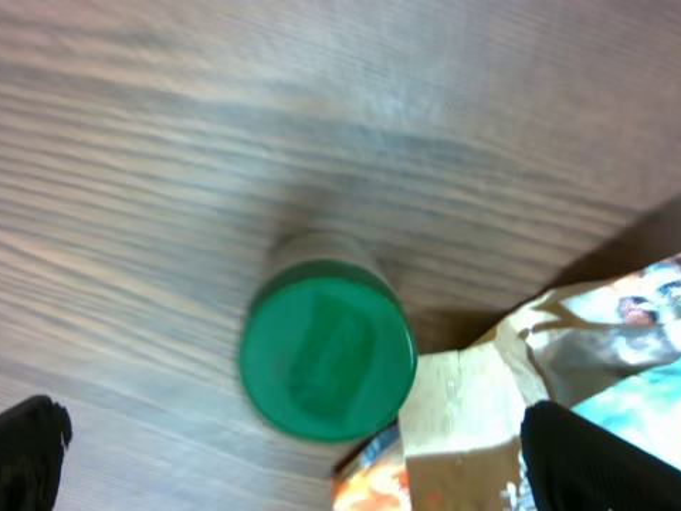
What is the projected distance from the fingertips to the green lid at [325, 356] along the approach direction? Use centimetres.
6.2 centimetres
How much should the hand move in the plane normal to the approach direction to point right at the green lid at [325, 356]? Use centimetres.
right by 0.7 centimetres, then down by 3.0 centimetres
